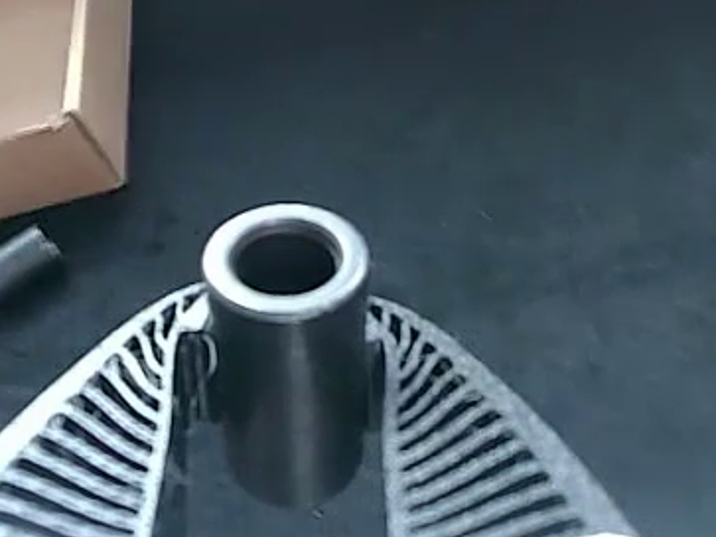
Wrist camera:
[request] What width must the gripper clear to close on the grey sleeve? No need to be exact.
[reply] Roughly 0.02 meters
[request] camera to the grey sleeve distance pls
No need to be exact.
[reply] Roughly 0.10 meters
